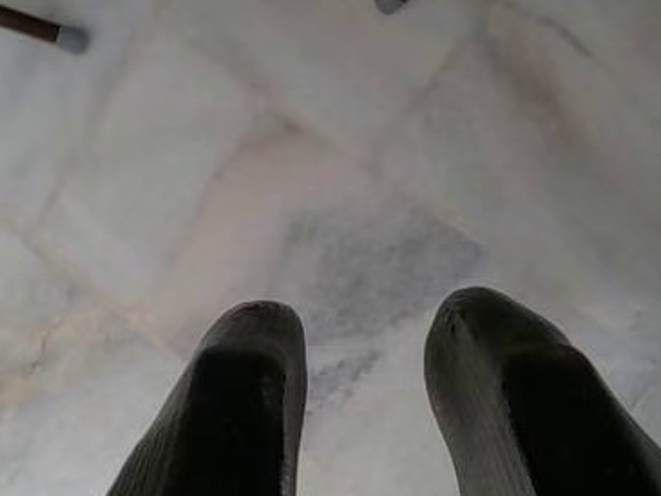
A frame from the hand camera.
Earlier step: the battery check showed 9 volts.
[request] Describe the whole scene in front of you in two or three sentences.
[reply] Two dark, ribbed gripper fingers reach in from the bottom over a pale marble-like floor with grey and tan veining. A brown rod with a grey tip pokes in at the top left, and another grey tip shows at the top edge. The middle of the floor is clear, with no objects between the fingers.
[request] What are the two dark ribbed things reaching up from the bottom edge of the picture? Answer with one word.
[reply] Fingers
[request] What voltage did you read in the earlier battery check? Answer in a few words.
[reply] 9 volts
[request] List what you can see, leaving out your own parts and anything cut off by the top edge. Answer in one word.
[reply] Floor
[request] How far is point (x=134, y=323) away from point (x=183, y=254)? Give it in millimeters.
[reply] 85
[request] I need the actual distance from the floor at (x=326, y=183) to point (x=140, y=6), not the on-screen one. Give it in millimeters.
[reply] 299
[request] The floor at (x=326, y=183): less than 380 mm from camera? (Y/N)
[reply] N
